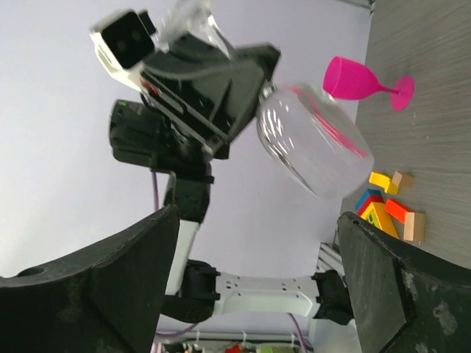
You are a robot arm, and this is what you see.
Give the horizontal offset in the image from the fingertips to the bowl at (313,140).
Looks like 1.6 in right.
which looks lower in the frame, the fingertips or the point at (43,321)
The point at (43,321) is lower in the frame.
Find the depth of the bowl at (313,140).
Looks like 9.0 in.
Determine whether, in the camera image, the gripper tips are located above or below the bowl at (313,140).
The gripper tips appear below the bowl at (313,140) in the camera image.
